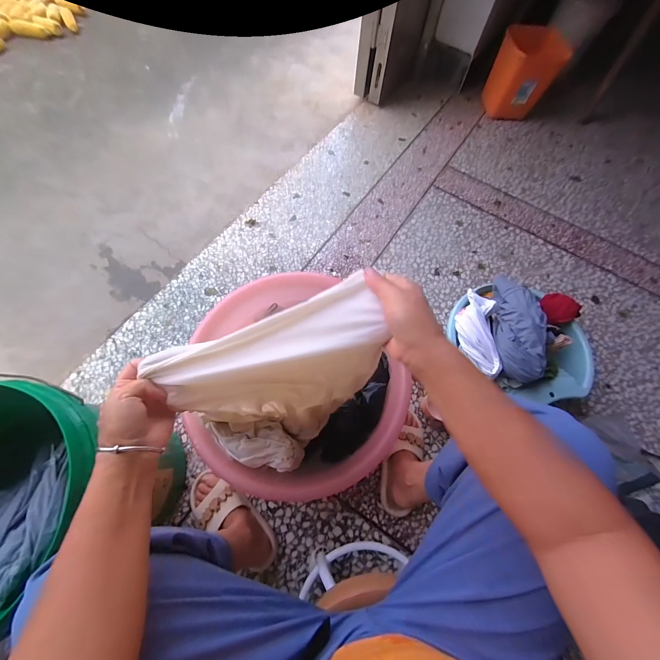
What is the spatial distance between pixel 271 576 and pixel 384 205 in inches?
45.35

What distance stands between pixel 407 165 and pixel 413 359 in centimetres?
113.0

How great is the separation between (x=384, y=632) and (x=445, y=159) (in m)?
1.421

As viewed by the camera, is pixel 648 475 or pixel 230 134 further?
pixel 230 134

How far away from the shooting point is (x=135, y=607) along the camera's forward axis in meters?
0.251

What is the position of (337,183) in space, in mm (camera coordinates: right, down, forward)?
(29, -563, 1080)

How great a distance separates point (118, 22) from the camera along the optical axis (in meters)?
1.605

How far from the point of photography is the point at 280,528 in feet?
2.129

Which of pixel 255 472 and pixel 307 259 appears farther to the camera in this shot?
pixel 307 259

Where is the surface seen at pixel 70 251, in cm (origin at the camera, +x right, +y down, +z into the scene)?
(-84.9, -25.6, 91.8)

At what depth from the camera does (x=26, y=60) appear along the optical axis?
137.1 cm

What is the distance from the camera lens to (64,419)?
0.376 metres

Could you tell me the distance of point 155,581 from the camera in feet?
1.008

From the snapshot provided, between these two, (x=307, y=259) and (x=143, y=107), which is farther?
(x=143, y=107)

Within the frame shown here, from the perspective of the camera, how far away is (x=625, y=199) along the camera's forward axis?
1.107m

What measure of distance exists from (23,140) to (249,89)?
0.967m

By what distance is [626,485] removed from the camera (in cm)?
62.1

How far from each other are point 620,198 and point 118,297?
6.109 feet

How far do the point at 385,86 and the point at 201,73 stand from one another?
2.975ft

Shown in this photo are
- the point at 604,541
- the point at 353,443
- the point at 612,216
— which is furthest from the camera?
the point at 612,216

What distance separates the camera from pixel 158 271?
89.4cm

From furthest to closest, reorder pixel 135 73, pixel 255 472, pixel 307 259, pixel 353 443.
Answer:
pixel 135 73 → pixel 307 259 → pixel 353 443 → pixel 255 472

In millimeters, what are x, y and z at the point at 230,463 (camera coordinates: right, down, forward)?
(-201, 269, 565)
